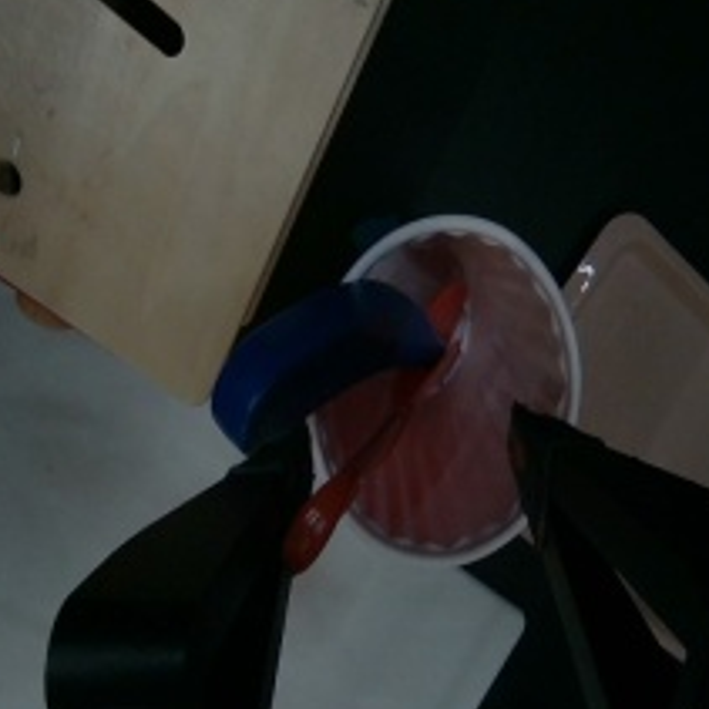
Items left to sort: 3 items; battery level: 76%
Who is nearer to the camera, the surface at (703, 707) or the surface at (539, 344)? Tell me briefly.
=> That's the surface at (703, 707).
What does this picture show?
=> Seen from above in dim light, a pair of dark gripper fingers is at a white-rimmed cup with a reddish inside, with a blue object and a red utensil-like object at its opening.
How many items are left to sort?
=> There are 3 items left to sort.
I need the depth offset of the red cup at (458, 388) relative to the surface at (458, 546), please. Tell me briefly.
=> The red cup at (458, 388) is farther by 2.8 inches.
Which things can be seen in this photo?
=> There is a white-rimmed cup, a blue curved object, a red utensil-like object, a wooden item with slots, a pinkish tray-like item, a pale flat surface and two dark gripper fingers.
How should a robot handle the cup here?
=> It should grip the cup gently and keep it upright so that nothing in it tips out.
